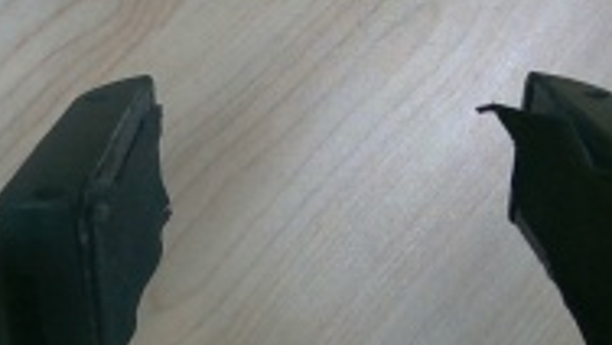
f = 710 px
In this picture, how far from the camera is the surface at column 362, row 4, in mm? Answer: About 180 mm.
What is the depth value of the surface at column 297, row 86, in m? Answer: About 0.177 m.
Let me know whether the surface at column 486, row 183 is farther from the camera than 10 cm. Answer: Yes.
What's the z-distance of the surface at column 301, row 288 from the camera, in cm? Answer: About 17.7 cm.
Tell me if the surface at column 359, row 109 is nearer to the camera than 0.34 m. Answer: Yes.
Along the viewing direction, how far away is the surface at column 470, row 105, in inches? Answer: About 7.3 in.
